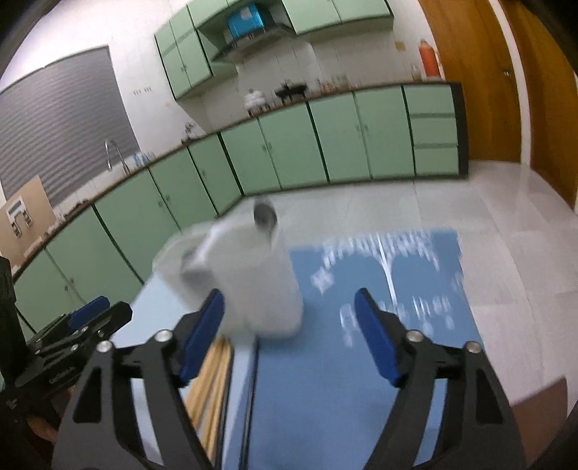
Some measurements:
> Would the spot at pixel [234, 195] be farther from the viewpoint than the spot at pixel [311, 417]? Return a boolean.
True
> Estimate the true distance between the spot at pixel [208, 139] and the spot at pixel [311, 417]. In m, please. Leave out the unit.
2.14
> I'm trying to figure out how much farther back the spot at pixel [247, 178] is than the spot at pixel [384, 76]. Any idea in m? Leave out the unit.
0.66
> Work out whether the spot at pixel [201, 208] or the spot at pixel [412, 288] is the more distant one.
spot at pixel [201, 208]
